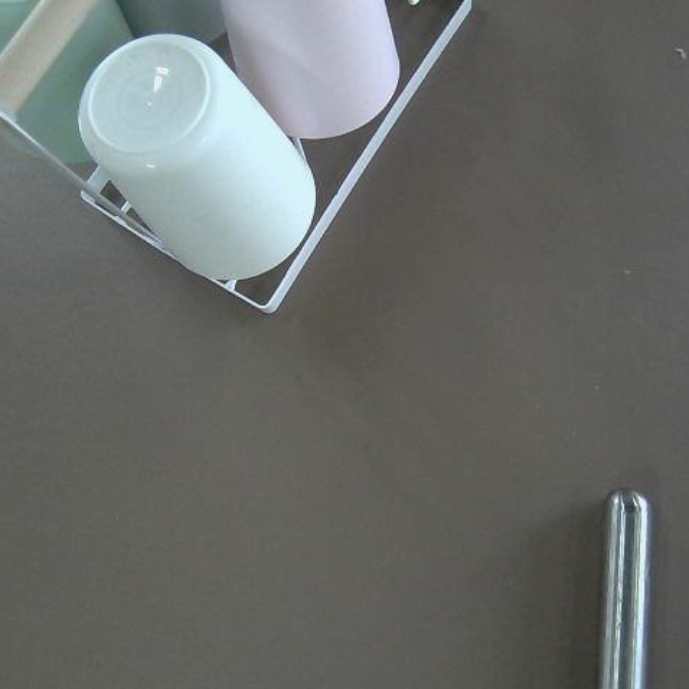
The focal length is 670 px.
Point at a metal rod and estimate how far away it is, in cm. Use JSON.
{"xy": [626, 580], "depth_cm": 33.6}
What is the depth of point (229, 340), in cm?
38.2
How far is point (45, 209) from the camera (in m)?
0.400
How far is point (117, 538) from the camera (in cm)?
36.8
